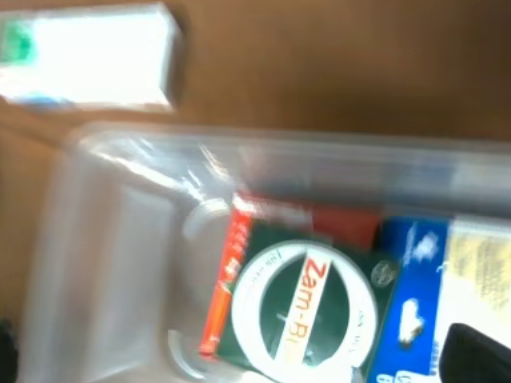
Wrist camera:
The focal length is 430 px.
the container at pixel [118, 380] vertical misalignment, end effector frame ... Down 13.8 cm.
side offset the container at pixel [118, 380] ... Left 6.8 cm.
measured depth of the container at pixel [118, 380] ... 26.2 cm.
